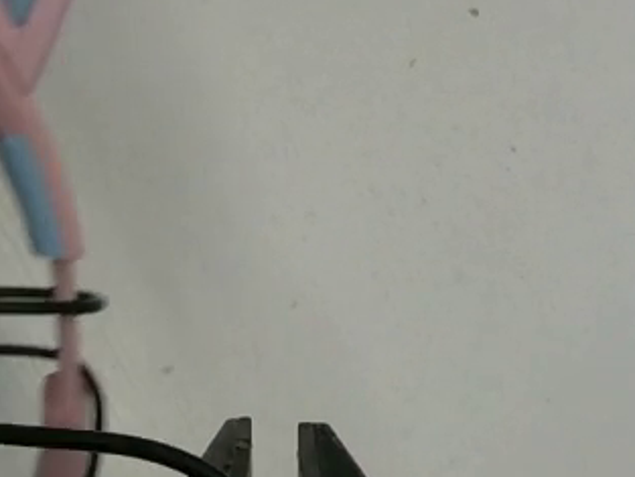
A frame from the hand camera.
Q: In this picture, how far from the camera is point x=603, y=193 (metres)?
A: 0.445 metres
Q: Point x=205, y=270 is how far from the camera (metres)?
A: 0.332 metres
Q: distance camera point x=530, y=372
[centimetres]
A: 41.9 centimetres
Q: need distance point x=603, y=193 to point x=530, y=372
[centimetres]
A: 10.7 centimetres
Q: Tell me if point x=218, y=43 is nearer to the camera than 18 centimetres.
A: nope
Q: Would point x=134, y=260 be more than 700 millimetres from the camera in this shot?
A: nope
